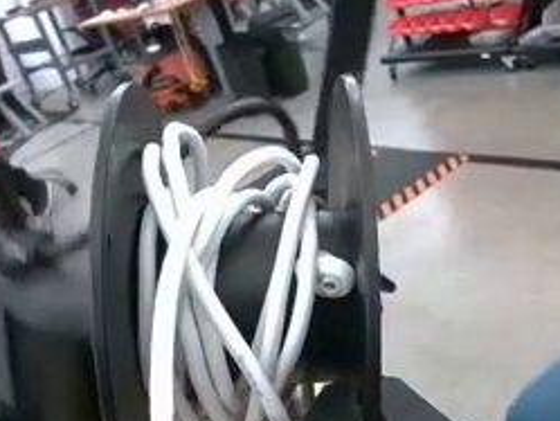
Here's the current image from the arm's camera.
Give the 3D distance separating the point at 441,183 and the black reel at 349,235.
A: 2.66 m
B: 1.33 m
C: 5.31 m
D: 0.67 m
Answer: A
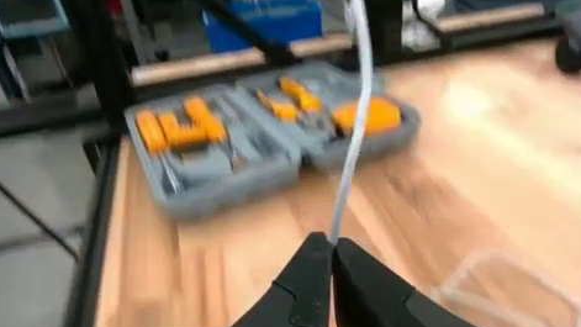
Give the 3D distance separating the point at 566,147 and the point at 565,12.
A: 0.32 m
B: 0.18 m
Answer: A
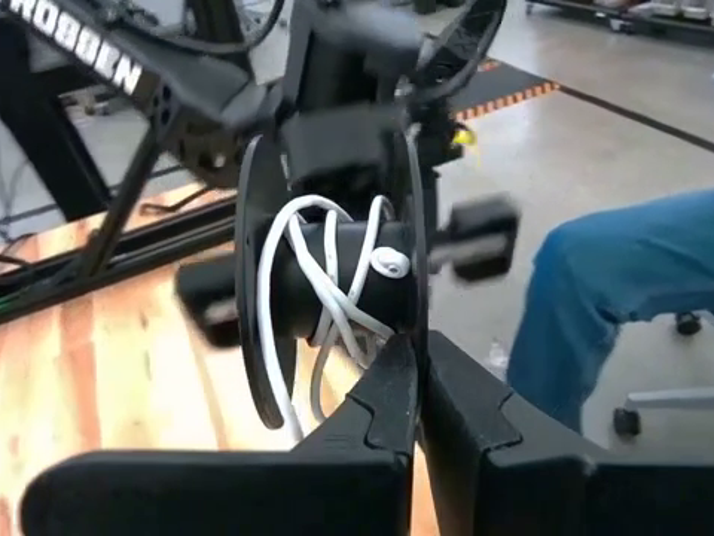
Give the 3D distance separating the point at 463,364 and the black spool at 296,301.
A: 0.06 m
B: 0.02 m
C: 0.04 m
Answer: A
